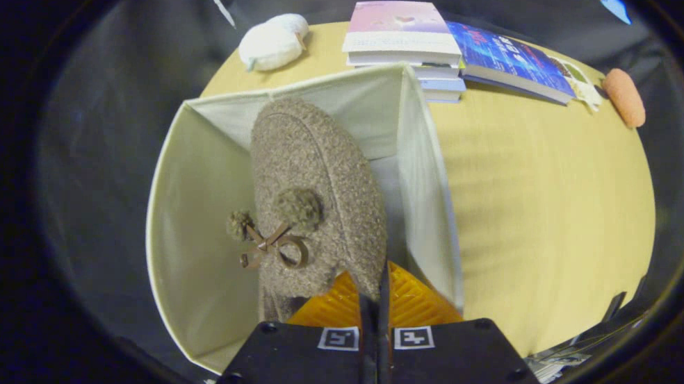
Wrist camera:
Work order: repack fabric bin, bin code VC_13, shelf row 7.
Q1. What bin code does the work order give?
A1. The work order gives the bin code VC_13.

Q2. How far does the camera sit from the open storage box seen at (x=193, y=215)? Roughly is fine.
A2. The depth is 7 in.

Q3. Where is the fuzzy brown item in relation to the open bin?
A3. The fuzzy brown item is held over the open bin, partly inside it.

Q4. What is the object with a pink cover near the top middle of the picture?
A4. It is a book lying on top of a small stack.

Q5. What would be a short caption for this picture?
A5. Gripper holding a fuzzy brown slipper-like item over a bin

